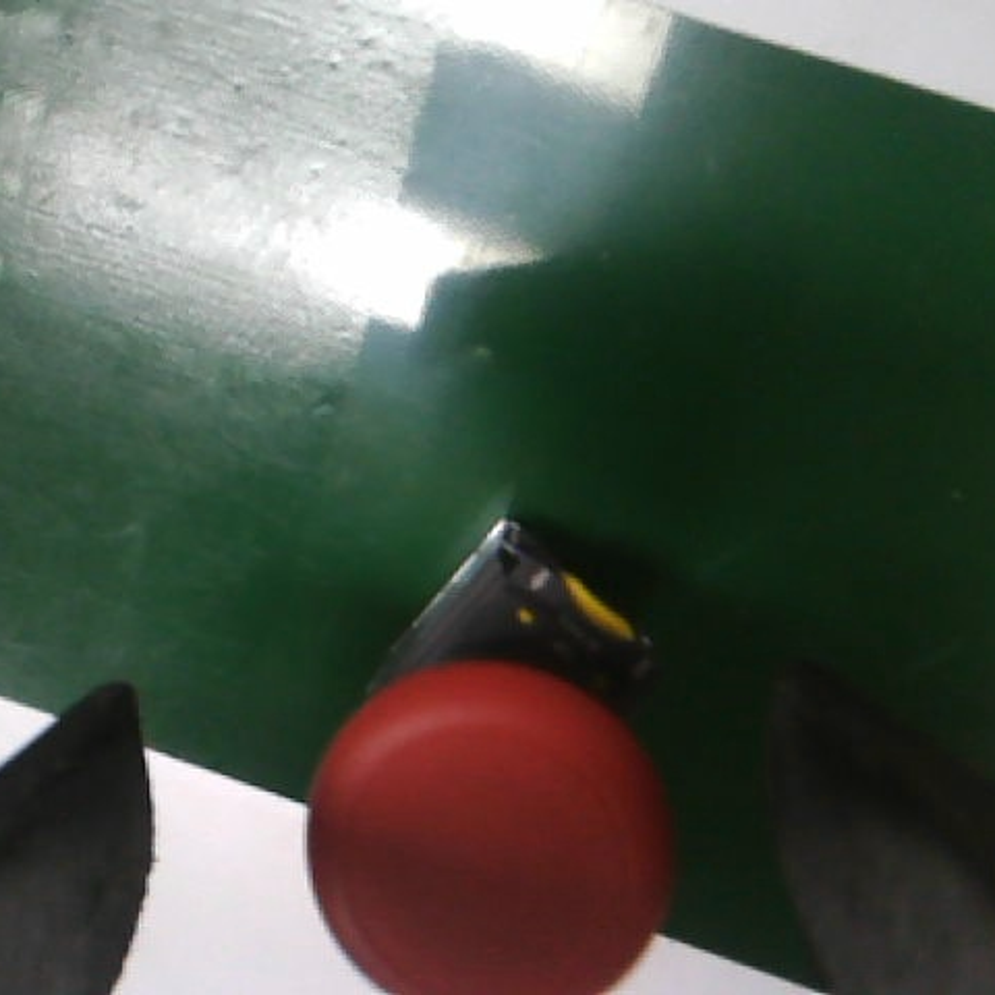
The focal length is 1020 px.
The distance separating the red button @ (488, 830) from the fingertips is 8 millimeters.
